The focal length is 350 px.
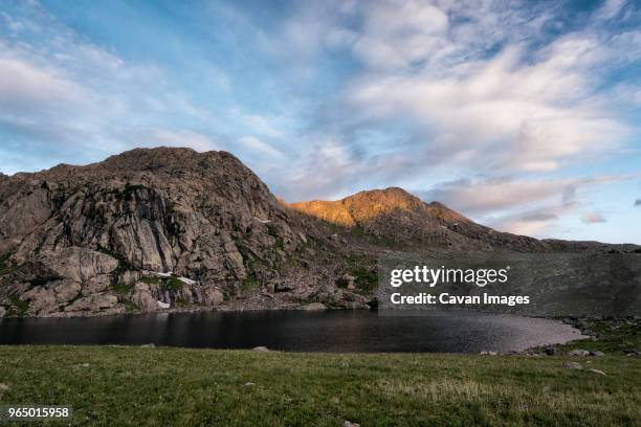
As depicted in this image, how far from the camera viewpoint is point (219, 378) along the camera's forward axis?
22.3 metres

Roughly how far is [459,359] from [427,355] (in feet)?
21.7

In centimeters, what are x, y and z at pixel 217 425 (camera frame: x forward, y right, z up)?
(1488, -435, -894)

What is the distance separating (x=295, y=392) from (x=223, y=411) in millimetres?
4326

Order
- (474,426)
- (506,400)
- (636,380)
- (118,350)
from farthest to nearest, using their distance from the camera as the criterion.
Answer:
(118,350) > (636,380) > (506,400) > (474,426)

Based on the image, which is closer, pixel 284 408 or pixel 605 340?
pixel 284 408

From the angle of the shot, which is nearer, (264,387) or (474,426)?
(474,426)

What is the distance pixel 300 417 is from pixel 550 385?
52.2 feet

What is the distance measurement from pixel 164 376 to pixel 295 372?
856cm

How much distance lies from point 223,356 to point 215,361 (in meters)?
4.09

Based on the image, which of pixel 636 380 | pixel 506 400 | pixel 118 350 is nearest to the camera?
pixel 506 400

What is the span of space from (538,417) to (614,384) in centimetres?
1112

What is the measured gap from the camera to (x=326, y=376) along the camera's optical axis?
2370cm

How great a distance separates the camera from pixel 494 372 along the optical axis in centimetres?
2594

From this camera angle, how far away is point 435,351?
214 ft

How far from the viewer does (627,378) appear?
2428cm

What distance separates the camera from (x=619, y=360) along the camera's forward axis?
35594mm

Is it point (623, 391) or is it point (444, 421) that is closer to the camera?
point (444, 421)

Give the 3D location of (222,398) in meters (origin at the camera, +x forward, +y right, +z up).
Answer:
(18.11, -5.02, -9.49)

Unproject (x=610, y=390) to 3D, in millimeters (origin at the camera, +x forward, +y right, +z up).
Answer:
(20734, 17013, -10429)

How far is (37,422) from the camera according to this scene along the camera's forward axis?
15.4 metres

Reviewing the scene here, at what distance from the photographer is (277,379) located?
22484 millimetres

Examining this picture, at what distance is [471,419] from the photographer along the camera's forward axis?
15281 mm
